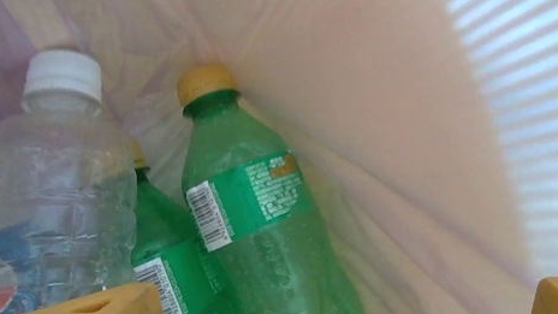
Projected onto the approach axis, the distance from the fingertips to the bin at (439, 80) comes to 8 cm.
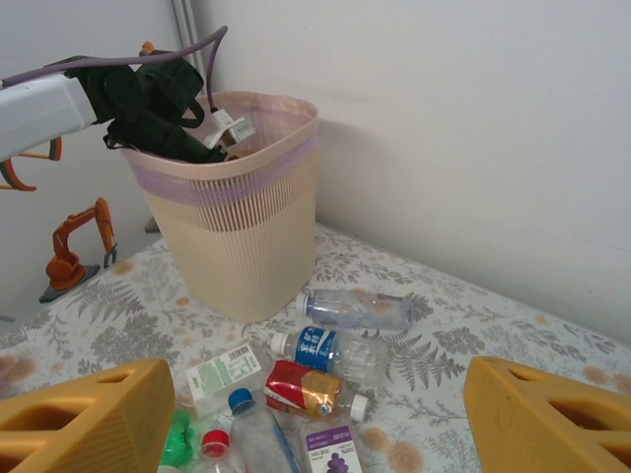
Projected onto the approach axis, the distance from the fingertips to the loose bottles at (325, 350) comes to 33 cm.
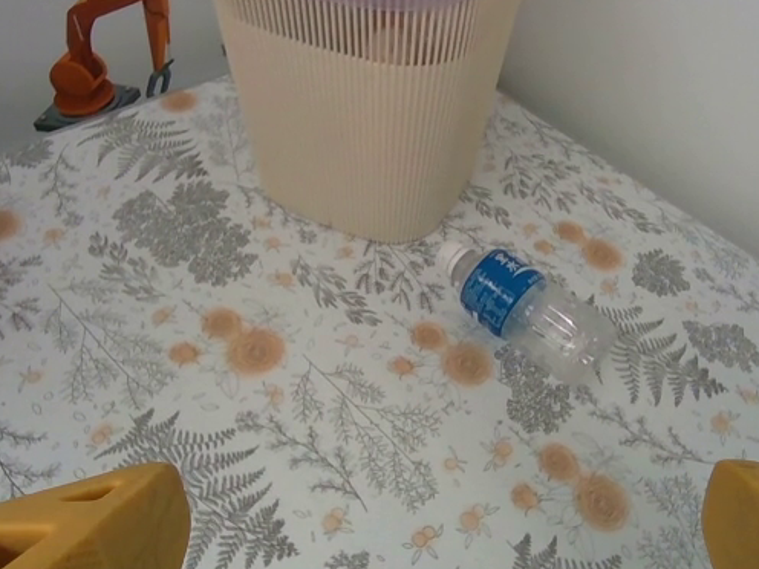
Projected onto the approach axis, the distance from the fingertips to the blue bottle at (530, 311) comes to 35 cm.
